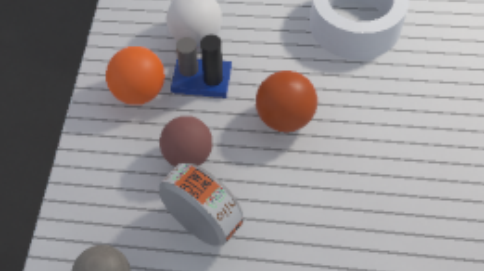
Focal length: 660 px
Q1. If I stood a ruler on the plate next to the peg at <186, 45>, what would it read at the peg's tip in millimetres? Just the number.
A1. 44

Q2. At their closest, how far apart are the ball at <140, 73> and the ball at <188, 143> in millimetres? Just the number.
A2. 43

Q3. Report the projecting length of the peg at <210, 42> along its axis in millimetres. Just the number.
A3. 64

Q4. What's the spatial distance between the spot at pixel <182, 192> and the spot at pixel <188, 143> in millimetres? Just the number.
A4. 78

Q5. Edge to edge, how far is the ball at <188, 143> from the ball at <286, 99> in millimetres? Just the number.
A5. 56

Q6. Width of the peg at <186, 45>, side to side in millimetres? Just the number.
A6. 23

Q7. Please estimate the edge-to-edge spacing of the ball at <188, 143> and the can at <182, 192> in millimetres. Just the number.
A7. 14

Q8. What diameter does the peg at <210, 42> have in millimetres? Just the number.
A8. 23

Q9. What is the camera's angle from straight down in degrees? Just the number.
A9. 32

